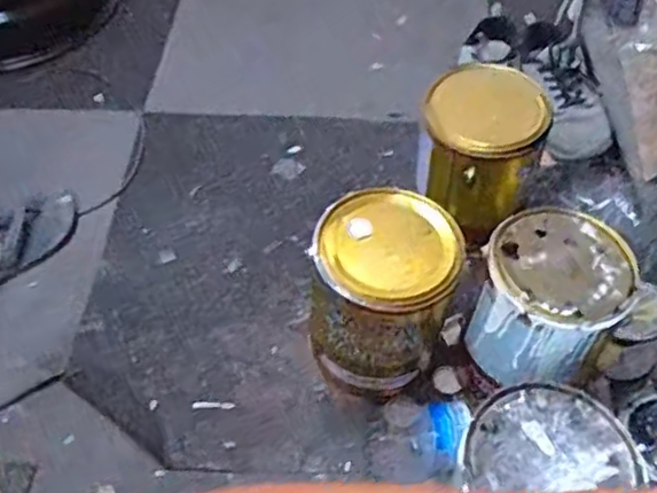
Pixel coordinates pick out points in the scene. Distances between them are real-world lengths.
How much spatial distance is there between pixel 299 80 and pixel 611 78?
0.629 metres

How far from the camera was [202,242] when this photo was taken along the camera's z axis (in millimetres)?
1081

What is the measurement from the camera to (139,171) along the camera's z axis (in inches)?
45.49

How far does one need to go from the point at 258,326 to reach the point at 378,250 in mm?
250

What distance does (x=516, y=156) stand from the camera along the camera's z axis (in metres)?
0.913

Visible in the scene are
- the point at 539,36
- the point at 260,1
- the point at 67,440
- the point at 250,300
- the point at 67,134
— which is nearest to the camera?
the point at 67,440

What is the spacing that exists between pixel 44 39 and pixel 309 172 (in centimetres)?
59.1

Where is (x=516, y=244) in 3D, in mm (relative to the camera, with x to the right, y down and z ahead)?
(206, -2, 801)

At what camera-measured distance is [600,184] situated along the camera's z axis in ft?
3.567

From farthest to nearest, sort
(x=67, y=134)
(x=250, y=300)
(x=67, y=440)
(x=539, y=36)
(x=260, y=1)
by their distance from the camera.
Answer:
(x=260, y=1) → (x=67, y=134) → (x=539, y=36) → (x=250, y=300) → (x=67, y=440)

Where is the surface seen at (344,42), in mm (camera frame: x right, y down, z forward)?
(32, -400, 1453)

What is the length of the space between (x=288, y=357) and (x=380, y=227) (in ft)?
0.723

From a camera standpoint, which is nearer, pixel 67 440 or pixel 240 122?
pixel 67 440

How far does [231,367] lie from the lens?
3.073 ft

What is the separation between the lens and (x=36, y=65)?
1351 millimetres

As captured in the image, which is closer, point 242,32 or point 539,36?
point 539,36

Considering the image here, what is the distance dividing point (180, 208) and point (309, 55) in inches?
19.60

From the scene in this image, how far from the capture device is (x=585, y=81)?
1.116 m

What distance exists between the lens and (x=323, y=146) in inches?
46.67

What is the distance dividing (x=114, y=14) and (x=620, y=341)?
1.077m

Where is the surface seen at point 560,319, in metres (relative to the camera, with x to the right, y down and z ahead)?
(0.236, 0.074, 0.744)

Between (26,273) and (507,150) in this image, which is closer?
(507,150)

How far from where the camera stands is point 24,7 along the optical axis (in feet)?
4.250
